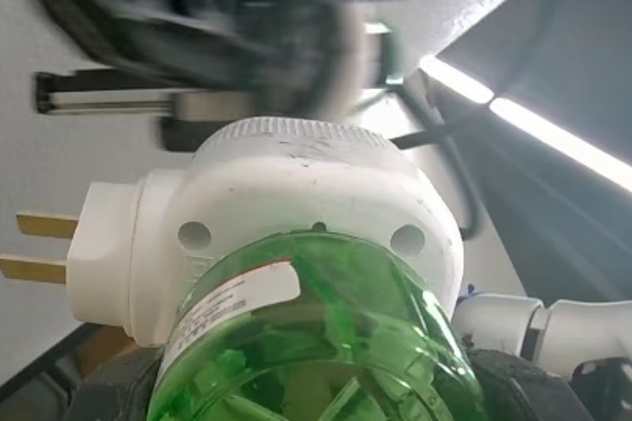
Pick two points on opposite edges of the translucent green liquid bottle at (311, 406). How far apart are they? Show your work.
Real span ≈ 3.9 cm
Endpoints: (150, 406), (482, 406)
Apparent span = 482 − 150 = 332 px
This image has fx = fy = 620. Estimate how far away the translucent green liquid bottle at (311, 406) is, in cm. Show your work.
Distance = focal length × real span ÷ apparent span = 620 × 3.9 ÷ 332 = 7.3 cm
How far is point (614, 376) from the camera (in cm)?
27.9
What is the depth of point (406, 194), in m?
0.096
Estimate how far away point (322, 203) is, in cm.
9.6
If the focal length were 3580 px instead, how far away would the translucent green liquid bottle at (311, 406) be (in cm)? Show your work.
Distance = focal length × real span ÷ apparent span = 3580 × 3.9 ÷ 332 = 42.1 cm
